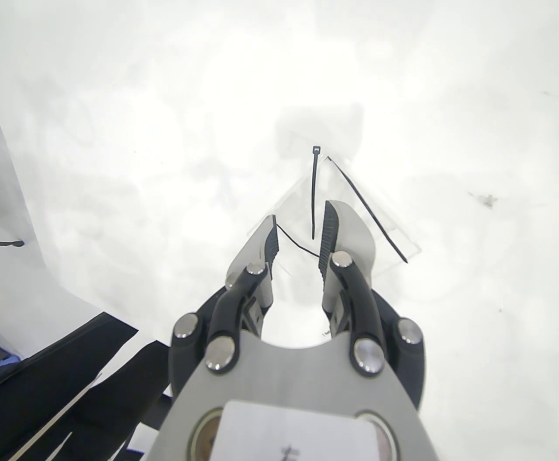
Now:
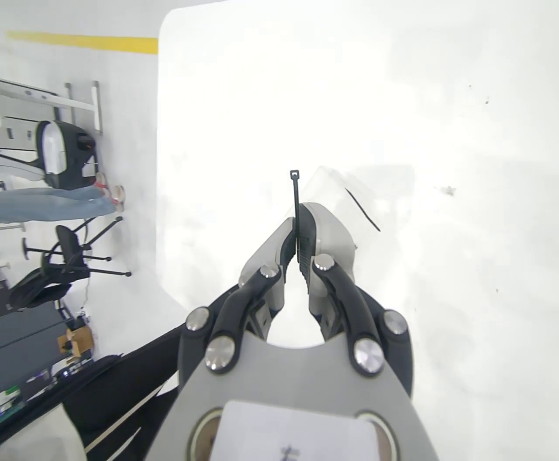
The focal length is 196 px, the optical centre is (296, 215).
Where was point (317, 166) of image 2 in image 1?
[306, 140]
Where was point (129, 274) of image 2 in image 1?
[20, 244]
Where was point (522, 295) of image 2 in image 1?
[521, 316]
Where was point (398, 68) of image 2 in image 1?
out of view
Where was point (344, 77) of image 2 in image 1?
out of view
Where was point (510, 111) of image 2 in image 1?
out of view
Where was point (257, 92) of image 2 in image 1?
out of view
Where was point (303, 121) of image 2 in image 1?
[288, 51]
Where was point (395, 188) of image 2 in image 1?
[417, 188]
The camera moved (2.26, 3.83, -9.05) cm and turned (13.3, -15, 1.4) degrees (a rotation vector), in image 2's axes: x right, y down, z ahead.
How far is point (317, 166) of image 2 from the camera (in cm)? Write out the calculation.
In image 1: (306, 140)
Lens distortion: small
With the camera's turn undone = (306, 140) rotated by (-13.3, 15, -1.4) degrees = (356, 186)
Parallax in x = 356 - 317 = 39 px
Pixels from centre = 356 - 296 = 60 px
Depth = (focal length * move right - pixels from centre * move ahead) / parallax = (196 * 2.26 - 60 * (-9.05)) / 39 = (442.96 - (-543)) / 39 = 985.96 / 39 = 25.3 cm
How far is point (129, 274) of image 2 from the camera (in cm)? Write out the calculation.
In image 1: (20, 244)
Lens distortion: too large to triangulate
Depth ≈ 217.2 cm
